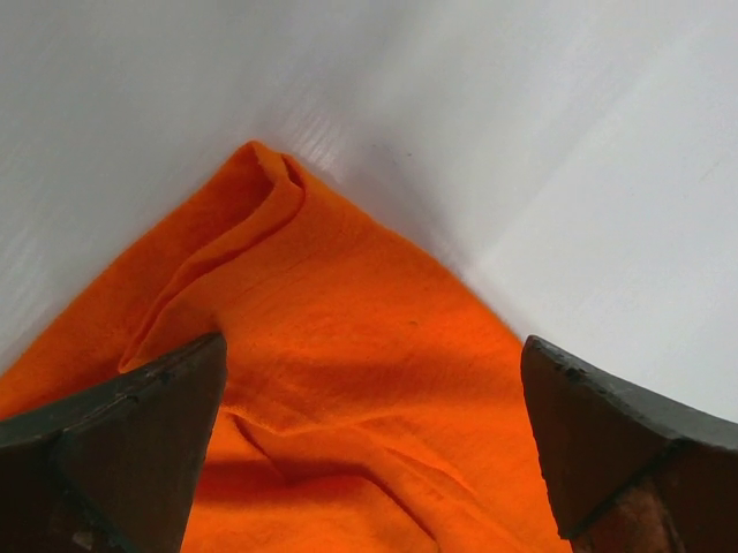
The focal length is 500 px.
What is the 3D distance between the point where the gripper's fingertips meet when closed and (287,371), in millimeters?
33

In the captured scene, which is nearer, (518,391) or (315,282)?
(315,282)

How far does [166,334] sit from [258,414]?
0.042m

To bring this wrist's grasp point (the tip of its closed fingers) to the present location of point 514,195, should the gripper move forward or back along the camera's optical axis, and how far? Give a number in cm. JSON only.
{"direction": "forward", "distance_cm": 2.2}

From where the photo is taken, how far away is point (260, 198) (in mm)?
140

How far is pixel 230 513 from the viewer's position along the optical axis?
0.180 metres

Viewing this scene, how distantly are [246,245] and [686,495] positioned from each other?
0.114m

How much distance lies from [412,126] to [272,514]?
0.149 metres

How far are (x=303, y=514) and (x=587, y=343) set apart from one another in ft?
0.460

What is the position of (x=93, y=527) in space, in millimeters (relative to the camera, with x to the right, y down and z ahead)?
(-46, 42, 82)

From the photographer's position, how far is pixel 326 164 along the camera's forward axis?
5.72 inches

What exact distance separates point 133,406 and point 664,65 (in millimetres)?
191

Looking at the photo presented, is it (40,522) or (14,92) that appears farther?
(14,92)

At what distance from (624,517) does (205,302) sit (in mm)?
114

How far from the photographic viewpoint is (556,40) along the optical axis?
0.497 ft

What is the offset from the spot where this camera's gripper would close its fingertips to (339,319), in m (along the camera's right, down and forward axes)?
(-0.010, -0.006, 0.014)

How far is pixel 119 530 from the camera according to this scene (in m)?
0.090

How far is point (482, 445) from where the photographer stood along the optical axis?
8.65 inches

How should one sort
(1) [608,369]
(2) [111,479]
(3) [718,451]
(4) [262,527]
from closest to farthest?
1. (3) [718,451]
2. (2) [111,479]
3. (4) [262,527]
4. (1) [608,369]

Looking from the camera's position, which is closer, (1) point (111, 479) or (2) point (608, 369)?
(1) point (111, 479)

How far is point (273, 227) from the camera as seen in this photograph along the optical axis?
0.460 feet

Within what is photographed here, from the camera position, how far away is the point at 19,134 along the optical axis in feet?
0.387

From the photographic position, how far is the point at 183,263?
0.454ft

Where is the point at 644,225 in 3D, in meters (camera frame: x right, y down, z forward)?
(0.111, -0.021, 0.198)

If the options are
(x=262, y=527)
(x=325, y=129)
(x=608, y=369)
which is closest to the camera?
(x=325, y=129)

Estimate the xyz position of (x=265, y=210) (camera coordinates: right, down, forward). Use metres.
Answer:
(-0.028, -0.018, 0.137)

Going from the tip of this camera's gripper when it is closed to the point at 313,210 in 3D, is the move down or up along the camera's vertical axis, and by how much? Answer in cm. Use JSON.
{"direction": "up", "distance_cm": 3.9}
